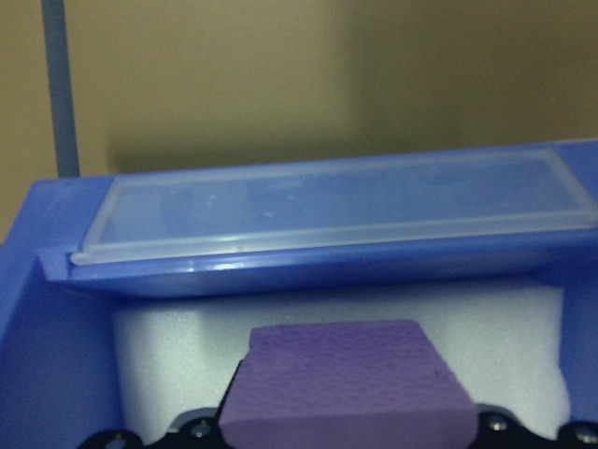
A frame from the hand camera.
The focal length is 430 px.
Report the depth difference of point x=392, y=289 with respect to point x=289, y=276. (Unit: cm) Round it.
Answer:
2 cm
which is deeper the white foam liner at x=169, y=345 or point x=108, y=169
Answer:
point x=108, y=169
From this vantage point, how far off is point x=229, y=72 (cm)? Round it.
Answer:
19 cm
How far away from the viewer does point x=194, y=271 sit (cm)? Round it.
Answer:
13 cm
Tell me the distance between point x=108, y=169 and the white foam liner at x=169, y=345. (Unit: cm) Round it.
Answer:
8 cm
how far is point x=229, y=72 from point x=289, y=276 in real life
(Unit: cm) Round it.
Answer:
10 cm
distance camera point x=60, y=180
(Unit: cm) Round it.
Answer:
15 cm
